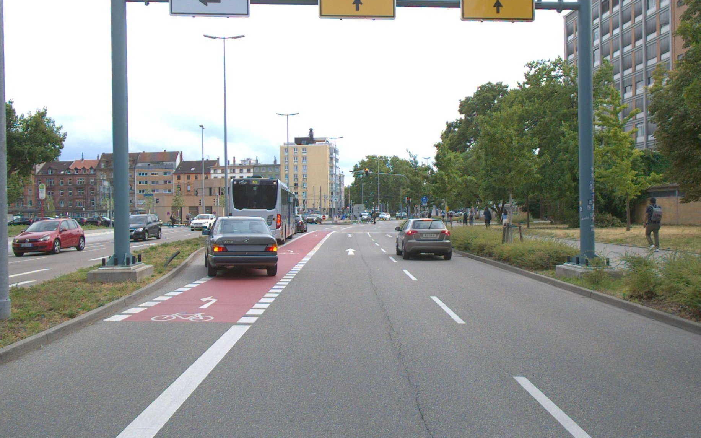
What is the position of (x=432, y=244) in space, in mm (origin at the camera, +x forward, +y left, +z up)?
(21373, -2856, -830)

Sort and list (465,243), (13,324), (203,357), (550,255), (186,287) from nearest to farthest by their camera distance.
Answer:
(203,357) < (13,324) < (186,287) < (550,255) < (465,243)

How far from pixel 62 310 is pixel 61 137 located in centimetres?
4938

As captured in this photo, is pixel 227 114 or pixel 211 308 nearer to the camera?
pixel 211 308

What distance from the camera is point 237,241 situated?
1420cm

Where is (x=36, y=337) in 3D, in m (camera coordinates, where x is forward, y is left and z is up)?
(7.03, 3.54, -1.28)

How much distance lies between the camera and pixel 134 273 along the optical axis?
13.1 m

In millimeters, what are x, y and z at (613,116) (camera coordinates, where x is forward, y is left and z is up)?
(36290, -15574, 5800)

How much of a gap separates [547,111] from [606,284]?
32117 mm

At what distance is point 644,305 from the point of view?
32.2 feet

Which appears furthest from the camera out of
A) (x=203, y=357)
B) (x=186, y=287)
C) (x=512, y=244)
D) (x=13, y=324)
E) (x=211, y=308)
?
(x=512, y=244)

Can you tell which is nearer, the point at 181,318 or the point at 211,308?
the point at 181,318

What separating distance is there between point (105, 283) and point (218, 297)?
9.97ft

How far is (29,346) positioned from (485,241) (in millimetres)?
18128

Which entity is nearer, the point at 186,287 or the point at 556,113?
the point at 186,287

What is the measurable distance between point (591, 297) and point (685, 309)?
90.7 inches

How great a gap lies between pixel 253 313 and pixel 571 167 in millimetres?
36428

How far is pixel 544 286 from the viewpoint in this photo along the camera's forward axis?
13466 mm

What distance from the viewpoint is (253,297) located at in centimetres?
1148

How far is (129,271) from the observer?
13084 mm

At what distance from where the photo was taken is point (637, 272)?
1098cm

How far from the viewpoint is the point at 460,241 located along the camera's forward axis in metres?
25.1

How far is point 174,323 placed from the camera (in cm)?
868
